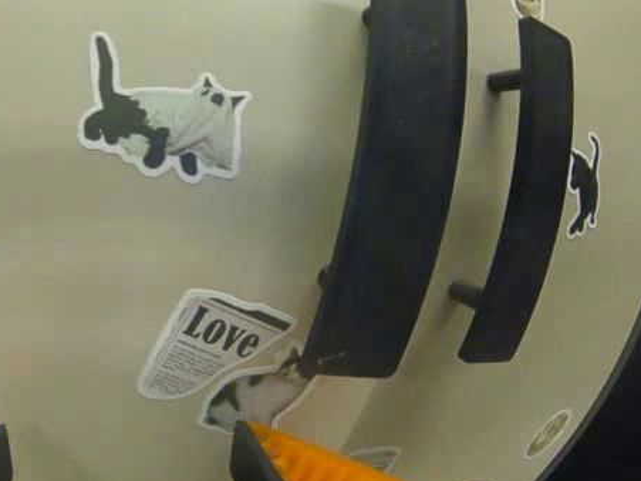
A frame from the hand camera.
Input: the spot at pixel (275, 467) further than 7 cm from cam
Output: yep
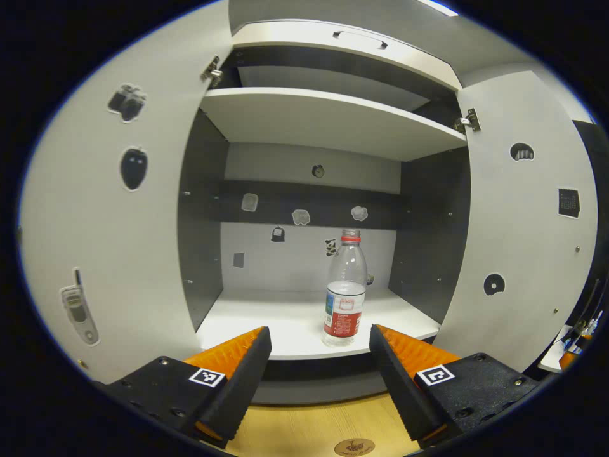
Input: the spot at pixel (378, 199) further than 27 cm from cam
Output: yep
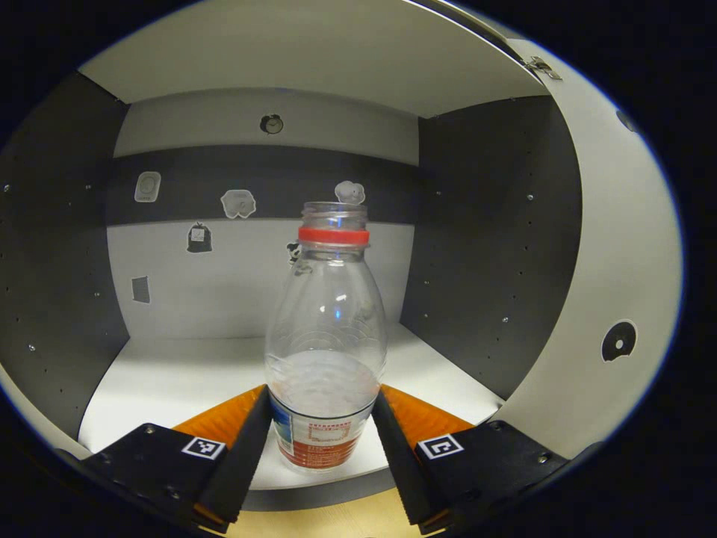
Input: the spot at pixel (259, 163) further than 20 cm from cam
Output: yep
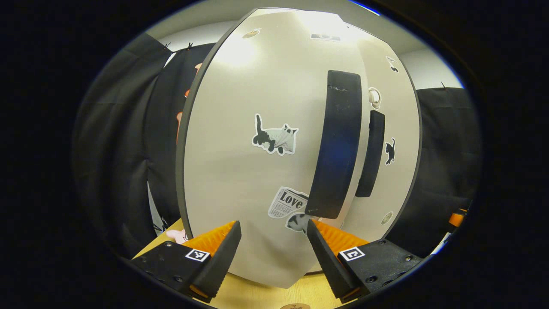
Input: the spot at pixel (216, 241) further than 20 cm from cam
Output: nope
